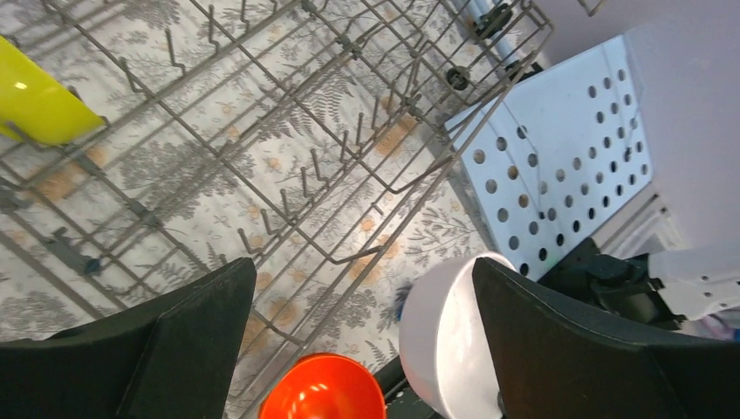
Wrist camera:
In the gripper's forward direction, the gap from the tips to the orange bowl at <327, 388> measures two centimetres.
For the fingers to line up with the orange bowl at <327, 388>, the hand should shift four centimetres left.
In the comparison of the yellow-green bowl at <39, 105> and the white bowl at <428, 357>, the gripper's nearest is the white bowl.
